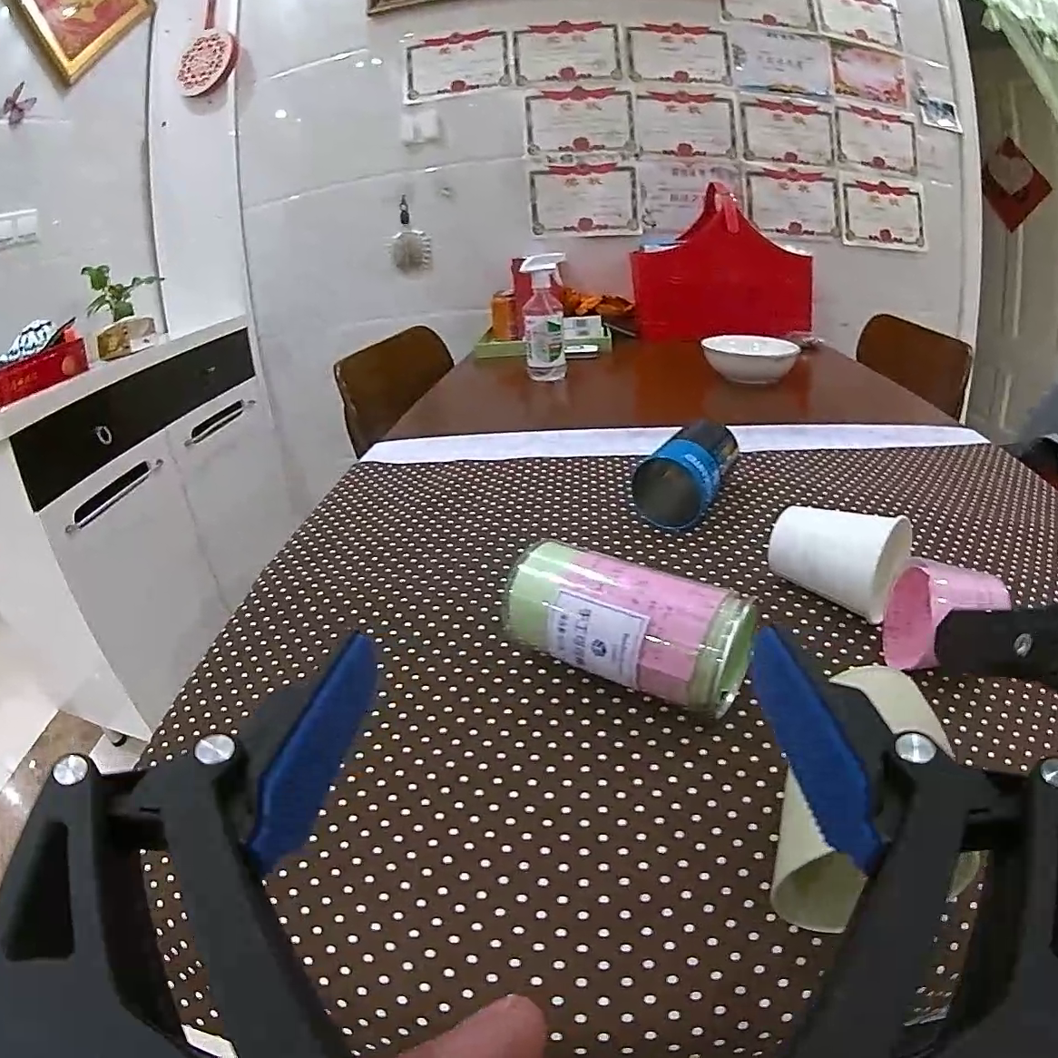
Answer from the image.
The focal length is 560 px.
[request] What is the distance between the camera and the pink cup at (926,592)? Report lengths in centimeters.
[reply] 27.6 centimeters.
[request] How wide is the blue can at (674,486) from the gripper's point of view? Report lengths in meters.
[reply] 0.063 meters.
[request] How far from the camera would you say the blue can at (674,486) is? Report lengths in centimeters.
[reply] 45.3 centimeters.
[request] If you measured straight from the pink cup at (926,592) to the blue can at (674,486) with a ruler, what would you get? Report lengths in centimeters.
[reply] 22.5 centimeters.
